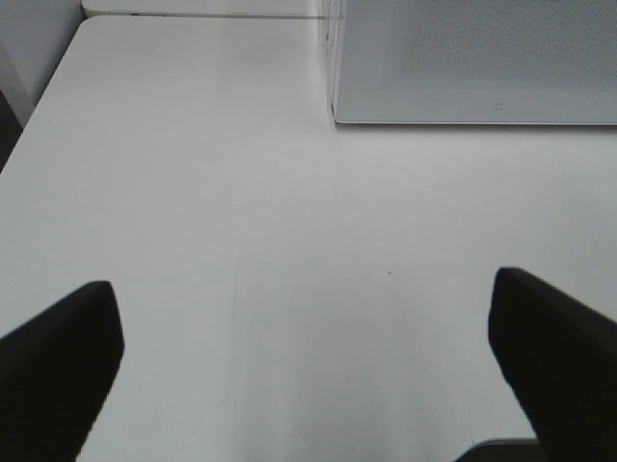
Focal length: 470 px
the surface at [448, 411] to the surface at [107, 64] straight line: 549 millimeters
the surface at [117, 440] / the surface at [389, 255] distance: 254 millimeters
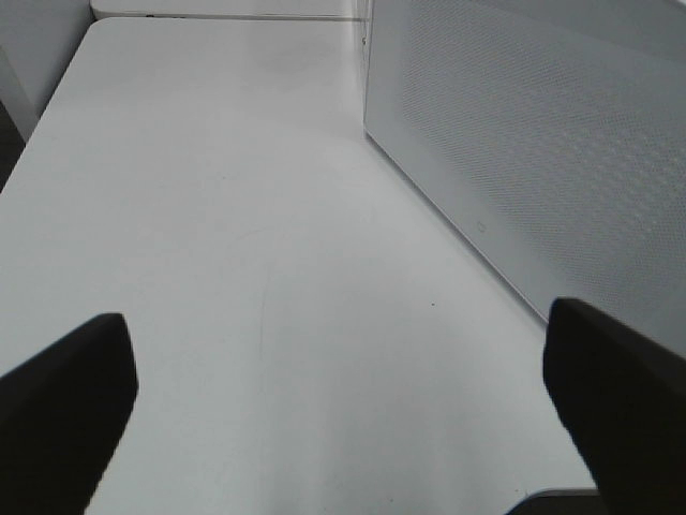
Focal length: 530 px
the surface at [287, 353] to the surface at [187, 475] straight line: 100 millimeters
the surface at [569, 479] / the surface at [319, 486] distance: 156 millimeters
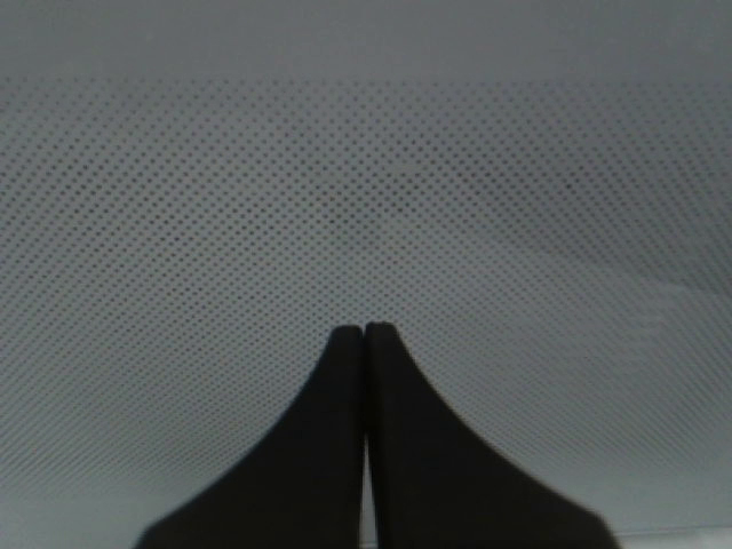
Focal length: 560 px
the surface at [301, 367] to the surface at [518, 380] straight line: 123 millimeters
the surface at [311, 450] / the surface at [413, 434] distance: 14 millimeters
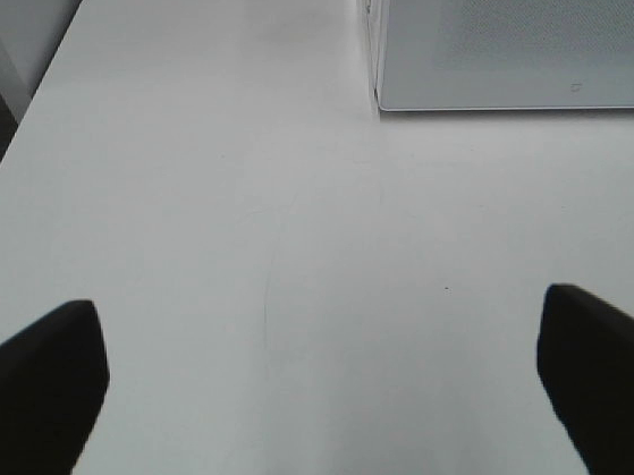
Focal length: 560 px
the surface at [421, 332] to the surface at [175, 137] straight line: 295 millimeters
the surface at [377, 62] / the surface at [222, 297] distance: 267 millimeters
